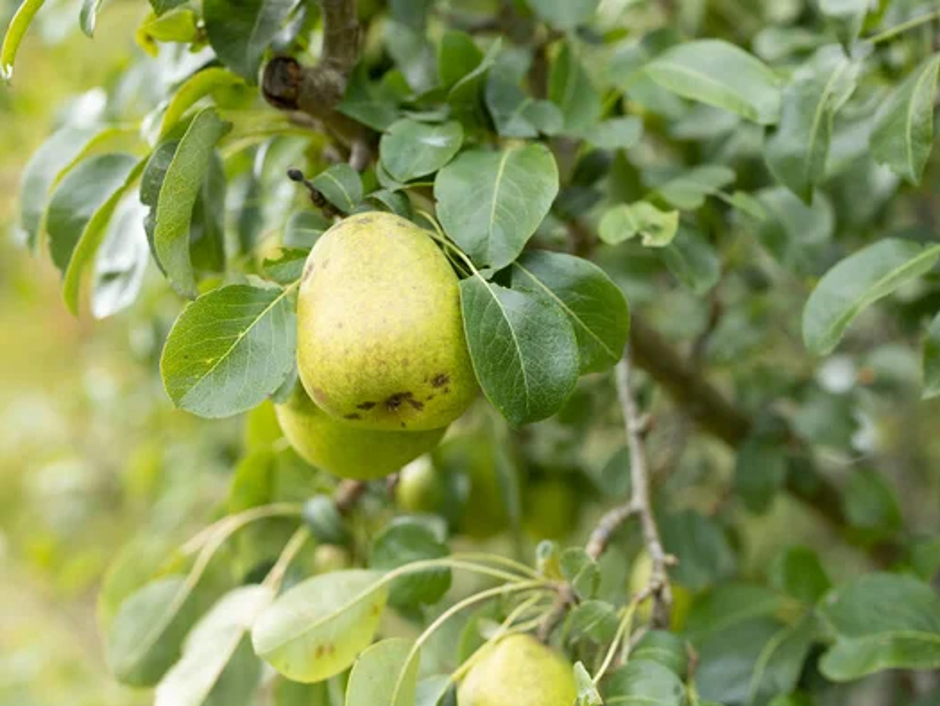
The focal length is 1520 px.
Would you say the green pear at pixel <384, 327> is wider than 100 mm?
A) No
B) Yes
A
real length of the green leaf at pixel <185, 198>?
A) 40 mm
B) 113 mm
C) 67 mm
C
